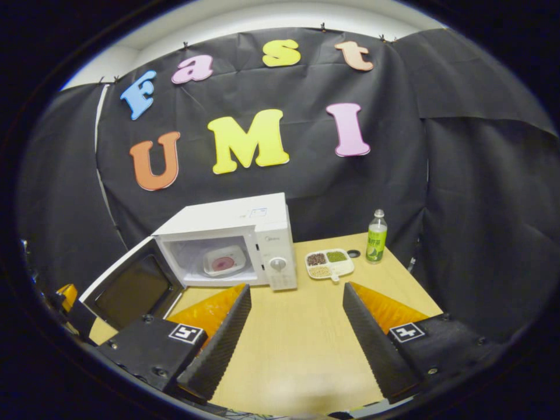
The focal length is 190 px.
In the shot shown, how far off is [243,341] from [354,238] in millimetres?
651

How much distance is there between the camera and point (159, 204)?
0.85 metres

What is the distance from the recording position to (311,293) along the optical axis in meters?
0.51

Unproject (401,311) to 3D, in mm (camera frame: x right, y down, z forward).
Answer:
(73, 71, 80)

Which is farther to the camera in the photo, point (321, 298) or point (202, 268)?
point (202, 268)

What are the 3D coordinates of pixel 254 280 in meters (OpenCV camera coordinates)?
(-0.084, 0.255, 0.553)

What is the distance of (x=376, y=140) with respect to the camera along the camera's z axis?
777 millimetres

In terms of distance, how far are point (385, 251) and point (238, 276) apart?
1.829ft

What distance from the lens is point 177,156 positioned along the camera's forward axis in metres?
0.78

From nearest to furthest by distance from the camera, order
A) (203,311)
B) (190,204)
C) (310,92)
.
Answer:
(203,311), (310,92), (190,204)

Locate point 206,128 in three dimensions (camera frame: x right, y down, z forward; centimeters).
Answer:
(-36.0, -44.3, 76.9)

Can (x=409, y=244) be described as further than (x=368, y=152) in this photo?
Yes

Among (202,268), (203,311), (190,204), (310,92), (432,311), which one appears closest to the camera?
(203,311)

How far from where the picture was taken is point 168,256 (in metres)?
0.51

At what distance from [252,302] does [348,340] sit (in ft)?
1.01

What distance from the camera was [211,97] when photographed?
710 mm

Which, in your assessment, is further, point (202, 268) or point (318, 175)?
point (318, 175)

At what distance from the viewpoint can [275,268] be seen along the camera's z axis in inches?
19.18

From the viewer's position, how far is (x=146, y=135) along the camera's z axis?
72.3 centimetres

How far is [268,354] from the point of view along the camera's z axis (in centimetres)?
30.8

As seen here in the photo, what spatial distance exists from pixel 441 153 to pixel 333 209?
0.69 meters

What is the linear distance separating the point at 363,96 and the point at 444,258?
3.562ft

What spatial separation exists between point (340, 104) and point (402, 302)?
951 mm
